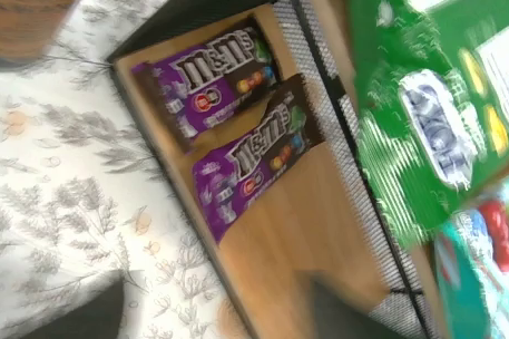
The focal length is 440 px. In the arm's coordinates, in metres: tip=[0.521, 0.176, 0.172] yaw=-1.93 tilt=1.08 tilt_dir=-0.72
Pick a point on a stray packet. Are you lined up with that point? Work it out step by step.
Stray packet: at (236, 171)
Going straight down, the gripper lands at: (86, 272)
Offset right in the image ≈ 0.088 m
Offset up in the image ≈ 0.068 m
Image right, in the arm's axes = (cos(yaw), sin(yaw)) = (cos(-1.93), sin(-1.93)) = (-0.352, -0.936)
Image up, in the arm's axes = (-sin(yaw), cos(yaw)) = (0.936, -0.352)
Move = offset right · image right + offset up · image up = 0.088 · (-0.352, -0.936) + 0.068 · (0.936, -0.352) = (0.033, -0.106) m
New position = tip + move = (0.521, 0.176) + (0.033, -0.106) = (0.554, 0.070) m
Distance to move = √(0.033² + (-0.106)²) = 0.111 m
Lined up (within 0.02 m)? 0.111 ≥ 0.02, so no
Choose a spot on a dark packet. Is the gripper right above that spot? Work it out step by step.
Dark packet: at (196, 87)
Going straight down, the gripper lands at: (86, 272)
Offset right in the image ≈ 0.061 m
Offset up in the image ≈ 0.123 m
Image right, in the arm's axes = (cos(yaw), sin(yaw)) = (cos(-1.93), sin(-1.93)) = (-0.352, -0.936)
Image up, in the arm's axes = (-sin(yaw), cos(yaw)) = (0.936, -0.352)
Move = offset right · image right + offset up · image up = 0.061 · (-0.352, -0.936) + 0.123 · (0.936, -0.352) = (0.094, -0.100) m
New position = tip + move = (0.521, 0.176) + (0.094, -0.100) = (0.615, 0.076) m
Distance to move = √(0.094² + (-0.100)²) = 0.137 m
Lined up (within 0.02 m)? 0.137 ≥ 0.02, so no
